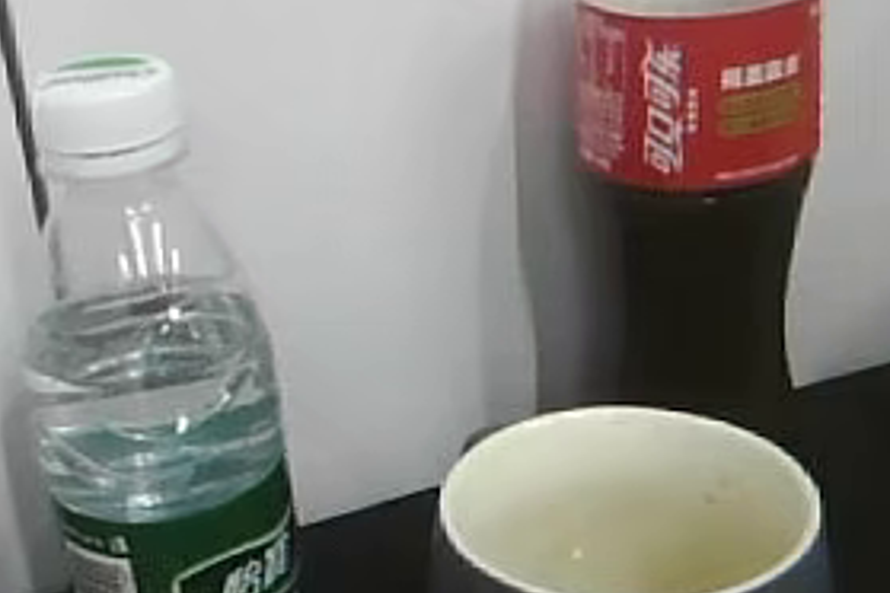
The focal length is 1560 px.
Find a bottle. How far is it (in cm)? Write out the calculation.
Position in the image: (148, 358)
Opposite edges: (36, 426), (276, 390)
Span in pixels = sqrt((276 - 36)**2 + (426 - 390)**2) = 243 px
Real span ~ 5.4 cm
Depth = focal length * real span / span in pixels = 1560 * 5.4 / 243 = 34.7 cm
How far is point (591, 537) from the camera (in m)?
0.362
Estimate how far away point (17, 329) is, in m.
0.423
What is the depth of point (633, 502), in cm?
35.9
